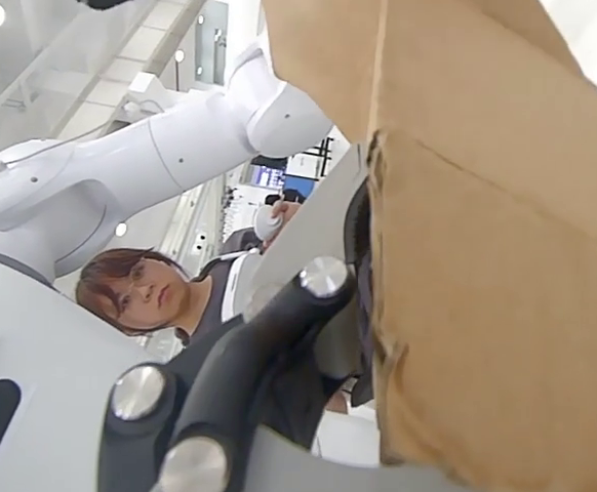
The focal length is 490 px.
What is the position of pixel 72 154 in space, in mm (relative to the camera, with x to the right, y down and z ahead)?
(-230, -95, 532)

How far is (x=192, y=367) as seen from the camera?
8.8 centimetres

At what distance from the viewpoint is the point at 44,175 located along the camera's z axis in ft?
1.709

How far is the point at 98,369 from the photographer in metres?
0.431

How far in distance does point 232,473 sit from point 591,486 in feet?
0.148

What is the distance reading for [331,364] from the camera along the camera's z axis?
0.089m

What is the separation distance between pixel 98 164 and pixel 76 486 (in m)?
0.287

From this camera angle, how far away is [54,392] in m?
0.405

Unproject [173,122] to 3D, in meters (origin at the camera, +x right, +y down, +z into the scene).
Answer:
(-0.132, -0.130, 0.524)

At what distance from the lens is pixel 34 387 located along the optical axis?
1.310ft

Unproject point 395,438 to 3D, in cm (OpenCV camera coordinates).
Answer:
(1.2, 2.3, 6.4)

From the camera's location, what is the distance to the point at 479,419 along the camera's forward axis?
0.214ft

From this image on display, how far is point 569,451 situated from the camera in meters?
0.064

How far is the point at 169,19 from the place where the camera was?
6.234m
